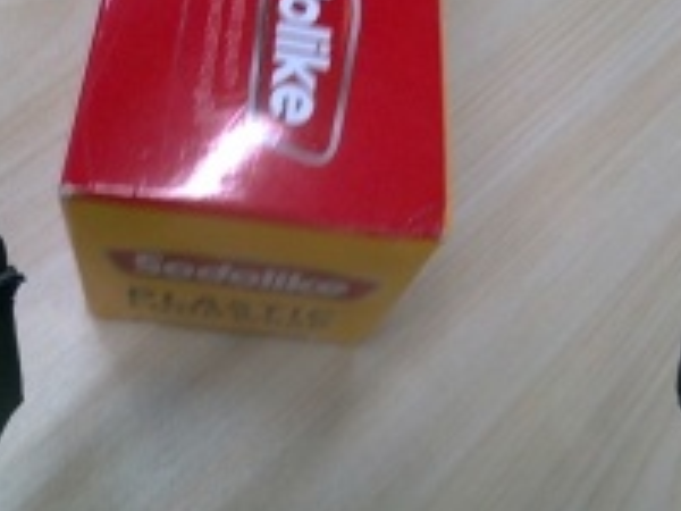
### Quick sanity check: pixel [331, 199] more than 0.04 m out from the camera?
yes

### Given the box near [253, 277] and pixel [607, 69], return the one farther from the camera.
Looks like pixel [607, 69].

